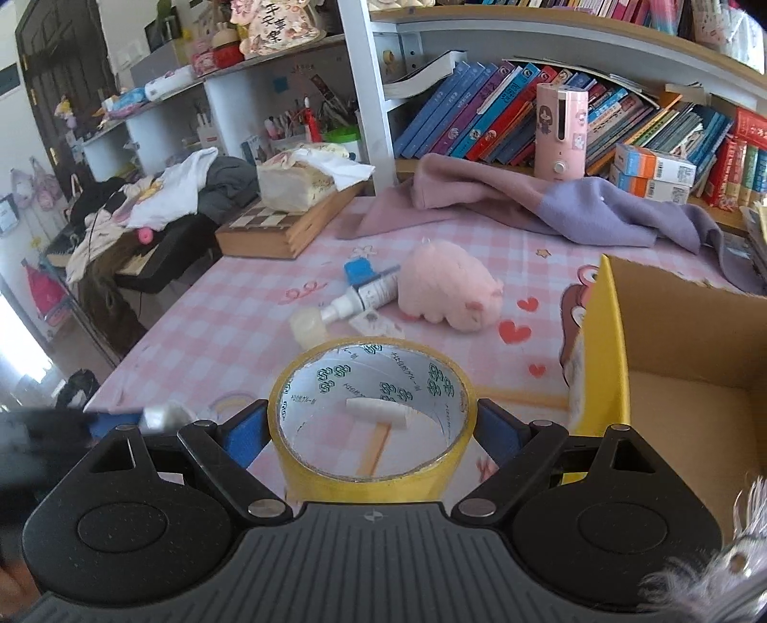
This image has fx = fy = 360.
A robot ignoring depth compares the image sizes of the yellow tape roll at column 440, row 386 and the pig at column 443, row 284. Would it overestimate or underestimate the true size of the pig at column 443, row 284 relative to the yellow tape roll at column 440, row 386? Answer: Underestimate
Asked which side of the pink appliance at column 563, row 107 the pig at column 443, row 284 is on, which answer would be a lie, right or left? Answer: Right
Suppose the robot picks up the pink appliance at column 563, row 107, then the yellow tape roll at column 440, row 386. Which way does its hand move between the picks, right or left? Answer: Left
If a crop mistakenly cut the part of the yellow cardboard box at column 669, row 358 out of the photo, which half was kept, right or left? Answer: Left
Is the claim 'the pig at column 443, row 284 is nearer the camera than the yellow tape roll at column 440, row 386' false? Answer: Yes
